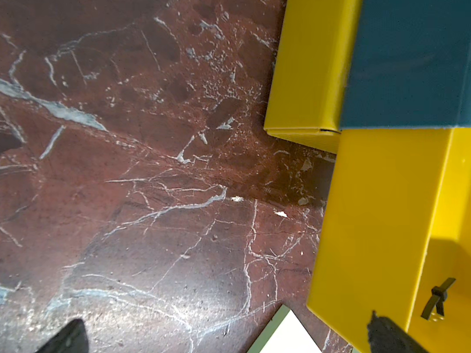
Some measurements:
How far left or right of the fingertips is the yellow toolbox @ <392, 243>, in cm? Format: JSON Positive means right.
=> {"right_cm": 7.8}
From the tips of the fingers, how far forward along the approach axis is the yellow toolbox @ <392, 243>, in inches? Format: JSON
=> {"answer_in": 1.8}
